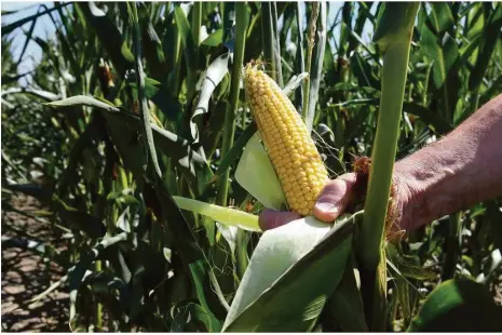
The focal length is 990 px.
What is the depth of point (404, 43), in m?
0.722
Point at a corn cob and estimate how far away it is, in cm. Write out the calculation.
Location: (285, 141)
Opposite edges: (251, 63), (311, 213)
Apparent size = sqrt((311 - 251)^2 + (213 - 63)^2) = 162 px
Actual size ≈ 16.5 cm
Depth = focal length * actual size / apparent size = 990 * 16.5 / 162 = 100.8 cm
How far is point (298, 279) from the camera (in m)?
0.801
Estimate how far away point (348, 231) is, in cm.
82.1
